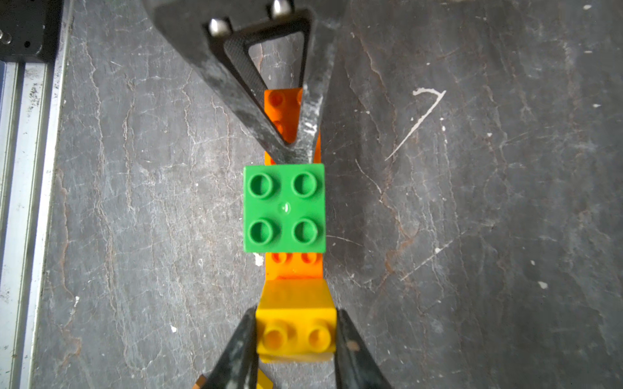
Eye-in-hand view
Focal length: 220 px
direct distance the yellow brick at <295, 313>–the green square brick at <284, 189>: 1.7 inches
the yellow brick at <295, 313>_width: 1.2 inches
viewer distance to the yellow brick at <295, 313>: 3.2 inches
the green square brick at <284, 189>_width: 1.2 inches
